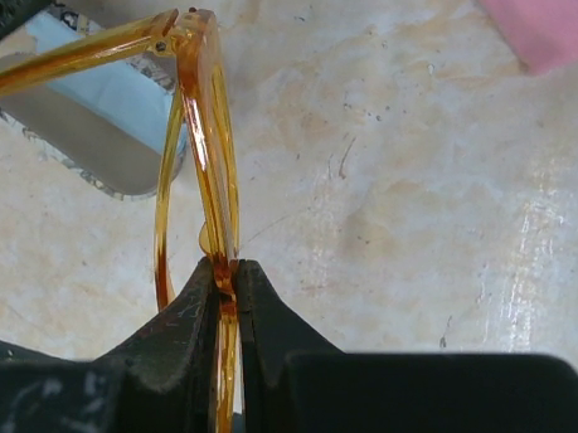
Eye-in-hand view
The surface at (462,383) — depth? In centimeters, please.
3.5 cm
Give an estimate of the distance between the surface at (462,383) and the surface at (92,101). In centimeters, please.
35.0 cm
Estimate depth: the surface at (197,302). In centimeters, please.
10.4 cm
